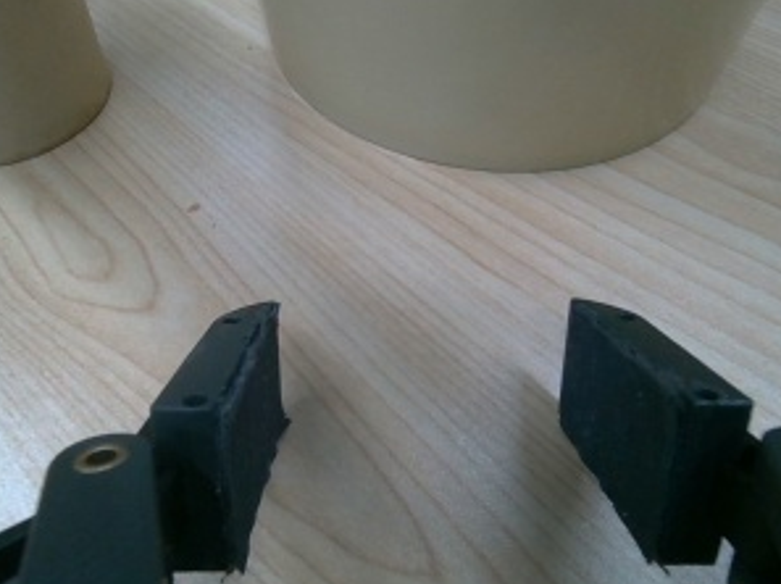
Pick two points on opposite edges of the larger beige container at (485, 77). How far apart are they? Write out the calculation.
Actual span ≈ 10.7 cm
Edge pixels: (287, 78), (713, 78)
Apparent span = 713 − 287 = 426 px
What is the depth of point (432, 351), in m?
0.115
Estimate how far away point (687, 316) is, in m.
0.119
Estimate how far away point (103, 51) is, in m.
0.166
